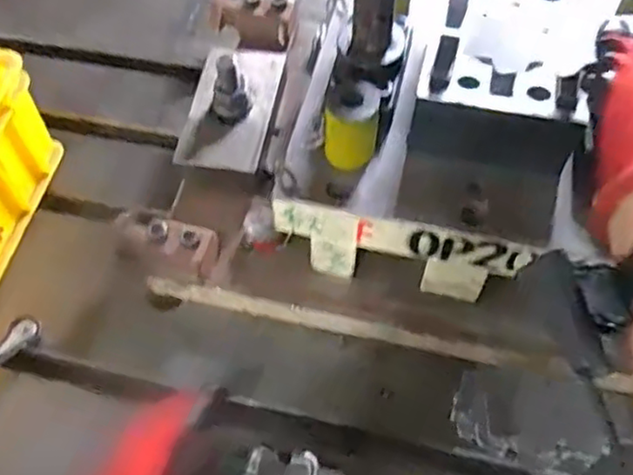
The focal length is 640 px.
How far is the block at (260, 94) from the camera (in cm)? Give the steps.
Opposite edges: (248, 50), (214, 170)
True size ≈ 11.6 cm
Apparent size = sqrt((248 - 214)^2 + (170 - 50)^2) = 125 px
Depth = focal length * true size / apparent size = 640 * 11.6 / 125 = 59.4 cm
